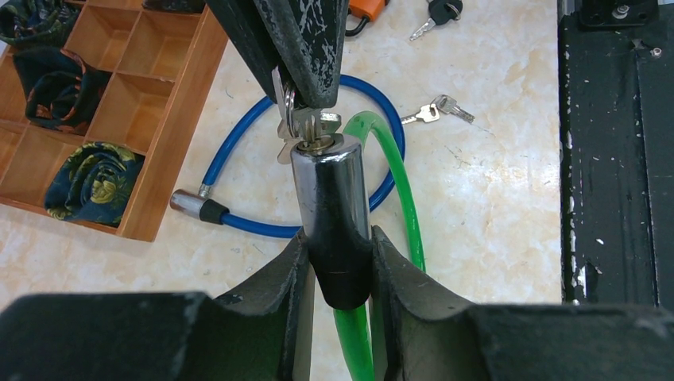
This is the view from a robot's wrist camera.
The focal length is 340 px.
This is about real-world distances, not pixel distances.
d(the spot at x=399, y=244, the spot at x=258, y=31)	0.277 metres
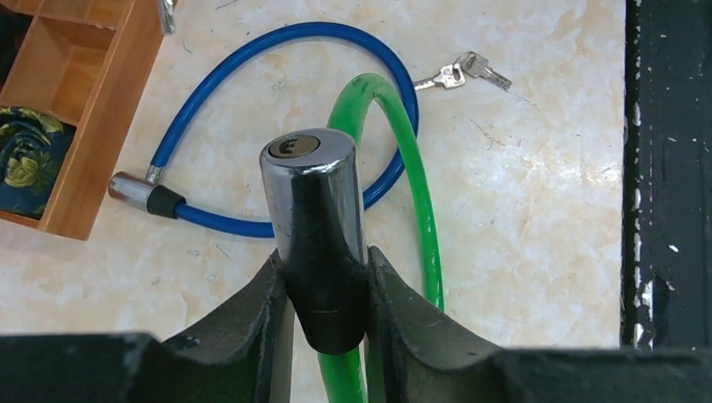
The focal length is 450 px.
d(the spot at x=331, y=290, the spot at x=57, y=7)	0.426 metres
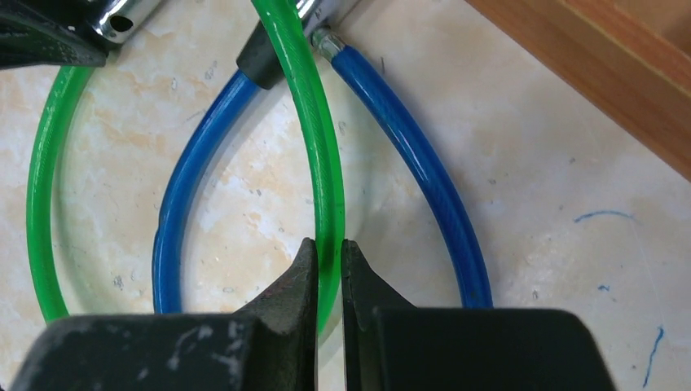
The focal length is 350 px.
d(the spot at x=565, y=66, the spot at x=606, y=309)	0.091 metres
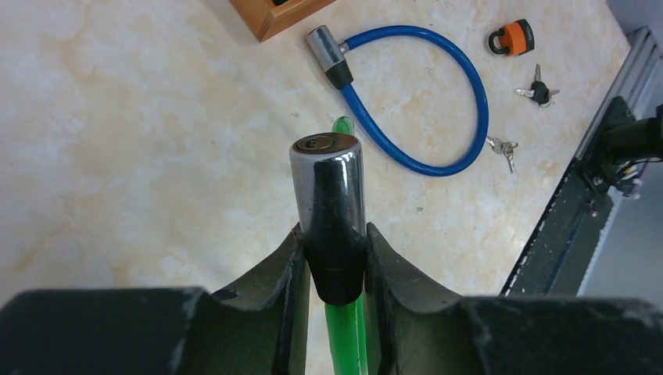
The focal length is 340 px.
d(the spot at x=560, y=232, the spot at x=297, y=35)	0.457 metres
